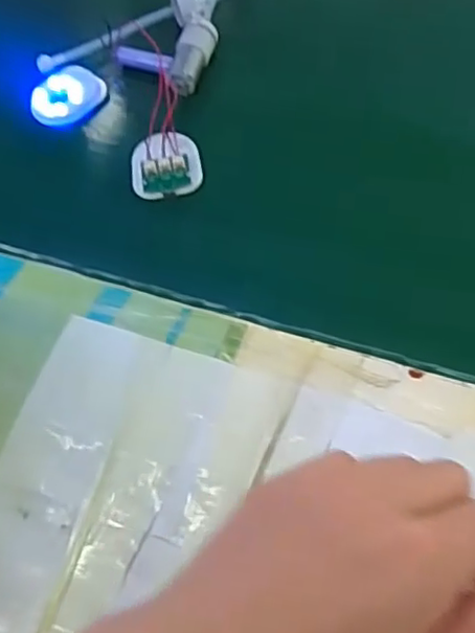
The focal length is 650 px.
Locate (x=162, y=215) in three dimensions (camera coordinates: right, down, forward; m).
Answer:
(-0.077, -0.106, 0.695)

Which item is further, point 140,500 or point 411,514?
point 140,500

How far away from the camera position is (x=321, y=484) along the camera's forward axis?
0.630 feet

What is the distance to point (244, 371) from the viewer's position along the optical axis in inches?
15.13

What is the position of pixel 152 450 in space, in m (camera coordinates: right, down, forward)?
(-0.046, 0.075, 0.365)

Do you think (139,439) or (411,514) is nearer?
(411,514)

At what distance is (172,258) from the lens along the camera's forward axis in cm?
71.9

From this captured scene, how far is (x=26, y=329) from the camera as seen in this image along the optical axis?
0.41 metres

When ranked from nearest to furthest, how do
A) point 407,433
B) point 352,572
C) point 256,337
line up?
point 352,572 < point 407,433 < point 256,337

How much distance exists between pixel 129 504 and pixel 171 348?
0.09 m

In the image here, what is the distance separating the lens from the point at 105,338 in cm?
40.3

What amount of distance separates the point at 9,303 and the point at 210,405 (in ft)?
0.48

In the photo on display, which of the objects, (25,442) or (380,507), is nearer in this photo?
(380,507)

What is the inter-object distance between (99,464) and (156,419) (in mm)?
39

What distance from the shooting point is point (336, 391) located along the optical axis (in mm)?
369

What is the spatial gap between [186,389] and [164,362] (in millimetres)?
22

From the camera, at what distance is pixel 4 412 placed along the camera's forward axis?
389 mm

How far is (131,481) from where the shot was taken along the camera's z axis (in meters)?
0.36

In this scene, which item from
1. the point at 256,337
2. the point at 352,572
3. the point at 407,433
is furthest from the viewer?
the point at 256,337

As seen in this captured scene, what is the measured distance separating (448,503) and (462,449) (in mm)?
166

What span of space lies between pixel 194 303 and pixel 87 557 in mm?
164

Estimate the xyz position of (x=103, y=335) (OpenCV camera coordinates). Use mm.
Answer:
(-81, 12, 404)

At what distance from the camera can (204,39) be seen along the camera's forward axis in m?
0.52
